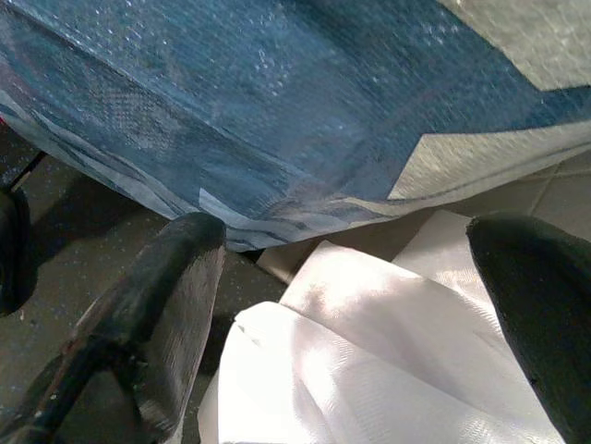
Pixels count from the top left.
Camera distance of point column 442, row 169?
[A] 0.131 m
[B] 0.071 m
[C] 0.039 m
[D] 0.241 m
[A] 0.131 m

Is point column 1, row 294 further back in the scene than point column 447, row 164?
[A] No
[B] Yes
[B] Yes

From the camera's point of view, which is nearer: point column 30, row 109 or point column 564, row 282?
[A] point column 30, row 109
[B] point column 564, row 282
[B] point column 564, row 282

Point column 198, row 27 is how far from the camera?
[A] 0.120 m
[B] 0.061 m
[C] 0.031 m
[A] 0.120 m

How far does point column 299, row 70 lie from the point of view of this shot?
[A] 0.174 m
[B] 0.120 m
[B] 0.120 m

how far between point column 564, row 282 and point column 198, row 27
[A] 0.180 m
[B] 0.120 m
[B] 0.120 m

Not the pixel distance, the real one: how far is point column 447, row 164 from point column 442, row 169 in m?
0.004 m

